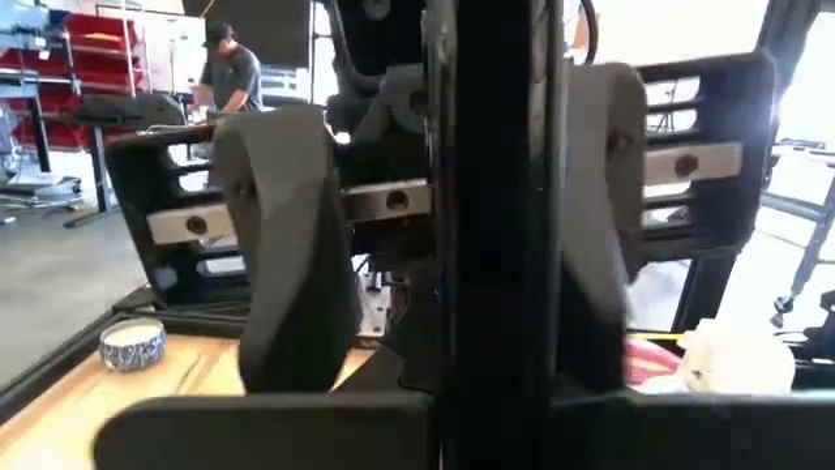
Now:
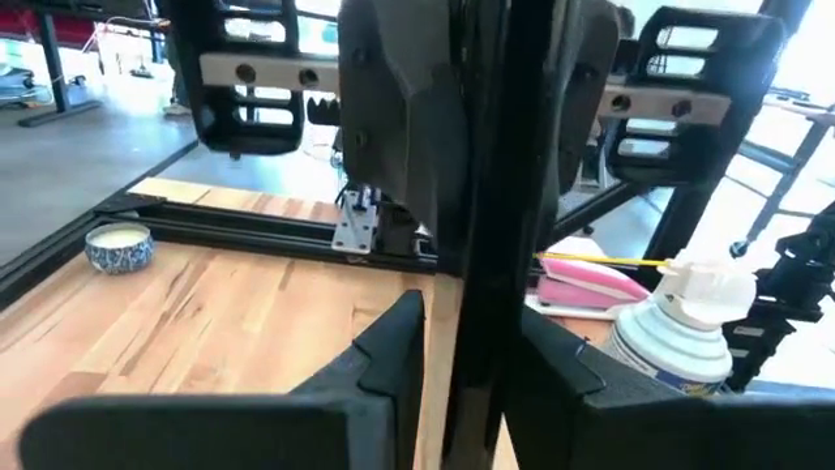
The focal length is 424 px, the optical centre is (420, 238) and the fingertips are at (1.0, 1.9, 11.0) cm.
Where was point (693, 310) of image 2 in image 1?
[722, 385]
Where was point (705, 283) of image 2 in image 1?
[731, 356]
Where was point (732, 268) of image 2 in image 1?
[762, 338]
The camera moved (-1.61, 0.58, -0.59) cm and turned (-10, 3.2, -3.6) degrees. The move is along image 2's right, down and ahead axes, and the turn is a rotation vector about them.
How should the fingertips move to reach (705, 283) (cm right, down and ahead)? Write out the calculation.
In image 1: (731, 356)
Lens distortion: small
Without the rotation = (731, 356) rotated by (10, -3.2, 3.6) degrees = (681, 293)
Shift in x = 681 − 705 = -24 px
Pixels from centre = 681 − 420 = 261 px
Depth = (focal length × move right − pixels from centre × move ahead) / shift = (424 × (-1.61) − 261 × (-0.59)) / (-24) = (-682.64 − (-153.99)) / (-24) = -528.65 / (-24) = 22.0 cm
Right of the camera = (x − centre x) × depth / focal length = (705 − 420) × 22.0 / 424 = 14.8 cm
Down from the camera = (y − centre y) × depth / focal length = (283 − 238) × 22.0 / 424 = 2.3 cm
From the fingertips = (right, down, depth) − fingertips = (14.8, 2.3, 22.0) − (1.0, 1.9, 11.0) = (13.8, 0.4, 11.0) cm
Is that point where the fingertips would close? no
